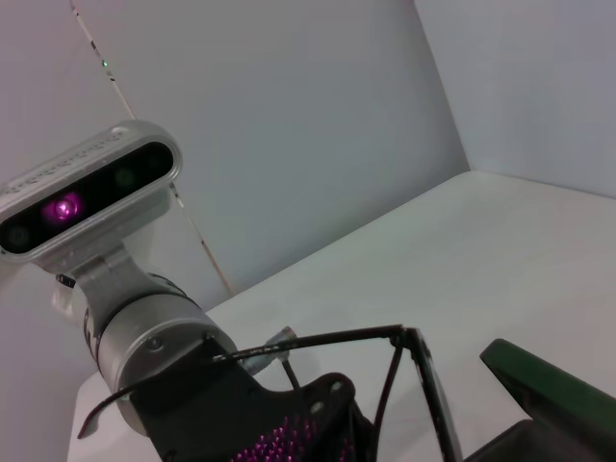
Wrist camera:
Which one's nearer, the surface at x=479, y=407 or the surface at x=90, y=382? surface at x=479, y=407
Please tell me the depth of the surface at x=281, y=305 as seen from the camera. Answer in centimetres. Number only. 71.4
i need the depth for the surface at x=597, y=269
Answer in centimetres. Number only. 51.6
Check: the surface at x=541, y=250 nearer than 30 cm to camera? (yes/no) no
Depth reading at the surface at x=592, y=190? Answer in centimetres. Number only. 63.0
